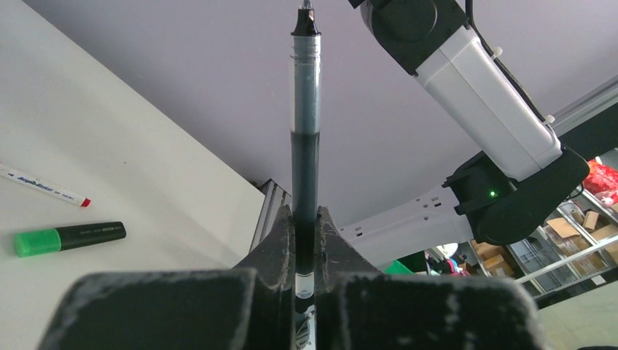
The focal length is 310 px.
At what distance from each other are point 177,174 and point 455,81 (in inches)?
17.88

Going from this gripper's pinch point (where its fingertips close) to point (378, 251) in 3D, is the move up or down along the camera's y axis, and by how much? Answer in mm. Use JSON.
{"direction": "down", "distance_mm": 78}

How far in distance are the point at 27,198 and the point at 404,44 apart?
422mm

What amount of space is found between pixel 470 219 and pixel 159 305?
378mm

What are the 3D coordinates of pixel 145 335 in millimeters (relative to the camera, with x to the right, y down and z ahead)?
(-16, 15, 30)

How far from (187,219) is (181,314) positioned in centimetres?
50.3

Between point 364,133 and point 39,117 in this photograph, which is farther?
point 364,133

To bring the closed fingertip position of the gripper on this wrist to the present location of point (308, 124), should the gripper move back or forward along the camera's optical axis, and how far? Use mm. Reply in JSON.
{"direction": "back", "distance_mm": 51}

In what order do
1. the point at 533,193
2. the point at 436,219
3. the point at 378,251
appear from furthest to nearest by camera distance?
the point at 378,251
the point at 436,219
the point at 533,193

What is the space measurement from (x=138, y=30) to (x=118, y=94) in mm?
131

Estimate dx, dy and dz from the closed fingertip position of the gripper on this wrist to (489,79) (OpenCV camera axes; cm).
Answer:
(15.2, -9.9, 11.2)

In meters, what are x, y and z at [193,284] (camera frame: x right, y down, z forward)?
(-0.013, 0.012, 0.033)

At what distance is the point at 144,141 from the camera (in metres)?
0.527

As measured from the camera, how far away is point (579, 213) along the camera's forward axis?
10.948ft

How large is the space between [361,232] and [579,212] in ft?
13.392

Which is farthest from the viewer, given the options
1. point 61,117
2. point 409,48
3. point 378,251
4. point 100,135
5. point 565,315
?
point 565,315

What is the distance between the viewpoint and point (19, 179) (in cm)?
34.7

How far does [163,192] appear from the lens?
493 mm

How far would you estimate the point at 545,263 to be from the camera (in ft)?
10.715

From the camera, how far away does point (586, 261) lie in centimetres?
315.2

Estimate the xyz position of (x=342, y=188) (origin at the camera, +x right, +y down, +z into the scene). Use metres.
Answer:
(0.077, 0.029, 0.755)

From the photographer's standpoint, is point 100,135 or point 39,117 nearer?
point 39,117

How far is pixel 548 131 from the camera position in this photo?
11.70 inches

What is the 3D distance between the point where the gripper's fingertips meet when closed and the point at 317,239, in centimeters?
4.8

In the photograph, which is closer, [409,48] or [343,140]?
[409,48]

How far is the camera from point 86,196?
15.65 inches

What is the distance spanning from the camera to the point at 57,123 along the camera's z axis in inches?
16.79
